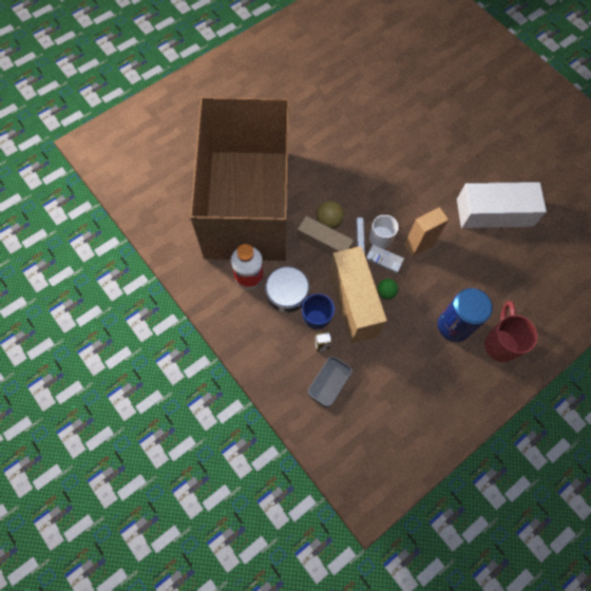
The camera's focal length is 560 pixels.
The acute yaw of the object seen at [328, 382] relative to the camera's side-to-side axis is 57 degrees.
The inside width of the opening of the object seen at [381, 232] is 47 mm.
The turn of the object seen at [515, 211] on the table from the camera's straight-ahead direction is 85 degrees.
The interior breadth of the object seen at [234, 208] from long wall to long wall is 159 mm.
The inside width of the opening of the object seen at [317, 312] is 55 mm.
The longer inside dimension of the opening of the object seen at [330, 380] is 81 mm.
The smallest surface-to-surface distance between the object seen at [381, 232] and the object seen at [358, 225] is 14 mm.
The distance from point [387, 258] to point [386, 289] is 84 mm.
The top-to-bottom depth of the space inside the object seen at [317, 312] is 64 mm.
